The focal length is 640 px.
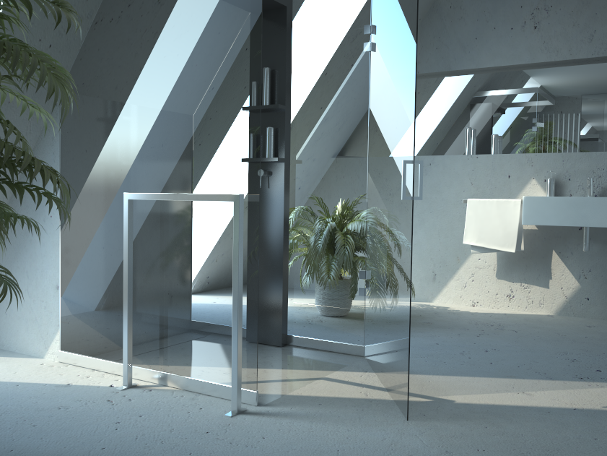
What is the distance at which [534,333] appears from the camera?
4.18 m

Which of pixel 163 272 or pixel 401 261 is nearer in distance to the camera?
pixel 401 261

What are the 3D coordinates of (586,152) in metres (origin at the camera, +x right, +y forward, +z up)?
(2.08, 4.74, 0.56)

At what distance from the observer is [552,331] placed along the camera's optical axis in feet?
14.0

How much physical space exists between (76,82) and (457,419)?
232 cm

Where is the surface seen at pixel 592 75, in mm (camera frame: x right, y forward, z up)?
(2161, 4810, 1138)

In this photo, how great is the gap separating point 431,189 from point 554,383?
2555mm

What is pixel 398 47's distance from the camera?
2.71 metres

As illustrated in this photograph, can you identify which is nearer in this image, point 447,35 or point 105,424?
point 105,424

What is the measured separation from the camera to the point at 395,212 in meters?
2.74

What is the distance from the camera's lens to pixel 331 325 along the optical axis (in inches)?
140

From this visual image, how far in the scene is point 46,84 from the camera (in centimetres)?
310

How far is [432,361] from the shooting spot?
3.39 meters

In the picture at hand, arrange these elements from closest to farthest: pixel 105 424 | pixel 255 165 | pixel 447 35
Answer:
pixel 105 424 < pixel 255 165 < pixel 447 35

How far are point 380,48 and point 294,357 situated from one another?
1.65m

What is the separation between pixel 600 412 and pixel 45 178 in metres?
2.29

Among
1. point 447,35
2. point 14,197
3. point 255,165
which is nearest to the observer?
point 255,165

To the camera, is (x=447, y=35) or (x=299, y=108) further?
(x=447, y=35)

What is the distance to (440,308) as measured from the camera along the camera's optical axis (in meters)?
5.07

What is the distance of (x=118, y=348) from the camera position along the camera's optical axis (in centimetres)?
302

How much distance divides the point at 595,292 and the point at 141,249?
3.43 metres

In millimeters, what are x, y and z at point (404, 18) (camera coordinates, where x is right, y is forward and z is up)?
(410, 2607, 851)

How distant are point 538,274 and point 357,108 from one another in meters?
2.34
